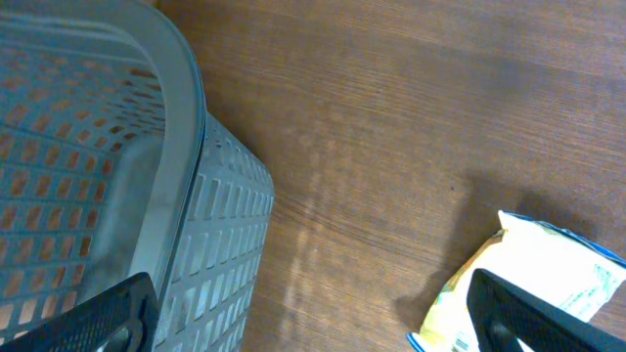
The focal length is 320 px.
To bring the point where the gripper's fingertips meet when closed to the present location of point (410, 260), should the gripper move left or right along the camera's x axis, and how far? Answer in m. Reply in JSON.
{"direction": "right", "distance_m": 0.115}

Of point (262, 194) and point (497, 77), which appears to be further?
point (497, 77)

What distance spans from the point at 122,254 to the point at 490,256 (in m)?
0.458

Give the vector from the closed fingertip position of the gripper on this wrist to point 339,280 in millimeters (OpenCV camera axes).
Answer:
(32, 93, 295)

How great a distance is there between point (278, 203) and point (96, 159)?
0.795 feet

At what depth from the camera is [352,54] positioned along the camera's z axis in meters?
0.426

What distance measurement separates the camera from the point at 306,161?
41.8 cm

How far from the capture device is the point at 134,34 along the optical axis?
16.5cm

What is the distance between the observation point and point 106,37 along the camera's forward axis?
0.185 metres

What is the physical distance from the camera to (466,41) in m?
0.399

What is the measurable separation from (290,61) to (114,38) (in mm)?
286

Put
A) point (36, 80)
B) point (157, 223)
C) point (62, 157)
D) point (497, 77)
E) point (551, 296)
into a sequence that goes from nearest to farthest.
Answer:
point (157, 223)
point (36, 80)
point (551, 296)
point (62, 157)
point (497, 77)

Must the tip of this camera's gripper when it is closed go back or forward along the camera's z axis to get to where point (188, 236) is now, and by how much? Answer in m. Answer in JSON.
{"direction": "forward", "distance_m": 0.092}

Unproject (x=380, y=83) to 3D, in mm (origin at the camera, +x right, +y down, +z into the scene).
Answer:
(86, -121, 413)

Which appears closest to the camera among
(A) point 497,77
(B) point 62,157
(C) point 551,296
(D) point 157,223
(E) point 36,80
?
(D) point 157,223

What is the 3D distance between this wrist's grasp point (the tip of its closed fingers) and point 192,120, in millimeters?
102

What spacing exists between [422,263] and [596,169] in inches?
8.66

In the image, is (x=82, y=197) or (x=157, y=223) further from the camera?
(x=82, y=197)

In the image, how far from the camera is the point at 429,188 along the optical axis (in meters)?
0.384

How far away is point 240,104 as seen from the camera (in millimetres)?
448

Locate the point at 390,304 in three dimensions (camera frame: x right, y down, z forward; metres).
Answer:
(0.090, 0.152, 0.375)

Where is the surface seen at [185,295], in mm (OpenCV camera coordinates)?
(-83, 76, 203)

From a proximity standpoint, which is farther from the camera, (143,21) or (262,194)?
(262,194)

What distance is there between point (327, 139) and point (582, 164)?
0.296 m

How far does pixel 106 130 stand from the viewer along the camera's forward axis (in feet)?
1.289

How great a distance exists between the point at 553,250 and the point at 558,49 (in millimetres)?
241

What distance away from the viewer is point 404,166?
393 mm
